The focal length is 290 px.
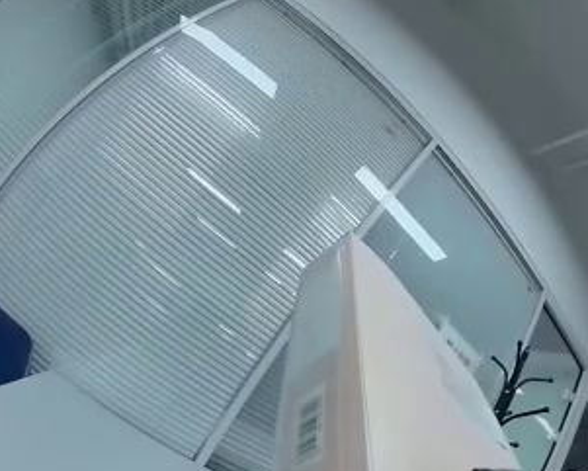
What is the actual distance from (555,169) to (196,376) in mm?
2399

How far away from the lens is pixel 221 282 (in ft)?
3.176

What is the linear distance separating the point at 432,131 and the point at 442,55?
59.0 centimetres

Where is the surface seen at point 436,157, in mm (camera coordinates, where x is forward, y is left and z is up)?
(1329, -652, 403)

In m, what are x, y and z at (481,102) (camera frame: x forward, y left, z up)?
(1.502, -1.014, 0.837)

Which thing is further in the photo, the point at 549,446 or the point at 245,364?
the point at 549,446

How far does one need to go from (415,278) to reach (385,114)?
29.65 inches

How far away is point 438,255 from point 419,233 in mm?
135

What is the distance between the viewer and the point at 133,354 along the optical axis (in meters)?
0.846

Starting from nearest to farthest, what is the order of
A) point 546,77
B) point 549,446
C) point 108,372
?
point 108,372 < point 549,446 < point 546,77

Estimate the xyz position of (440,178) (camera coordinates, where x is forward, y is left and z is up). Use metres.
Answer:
(1.303, -0.665, 0.296)

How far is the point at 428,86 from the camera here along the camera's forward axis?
1399 millimetres

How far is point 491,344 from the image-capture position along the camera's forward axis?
3.765ft

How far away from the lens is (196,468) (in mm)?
730

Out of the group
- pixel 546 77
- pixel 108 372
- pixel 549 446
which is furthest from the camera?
pixel 546 77

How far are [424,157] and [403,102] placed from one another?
0.273 m

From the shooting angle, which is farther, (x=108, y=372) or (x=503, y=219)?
(x=503, y=219)

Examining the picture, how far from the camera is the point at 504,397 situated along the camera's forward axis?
79.5cm

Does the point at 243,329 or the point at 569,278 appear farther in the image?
the point at 569,278

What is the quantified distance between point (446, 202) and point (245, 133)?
0.904 metres

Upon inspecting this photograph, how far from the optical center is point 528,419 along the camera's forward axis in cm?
117.2

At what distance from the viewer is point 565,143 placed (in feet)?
4.546

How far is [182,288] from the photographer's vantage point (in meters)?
0.937
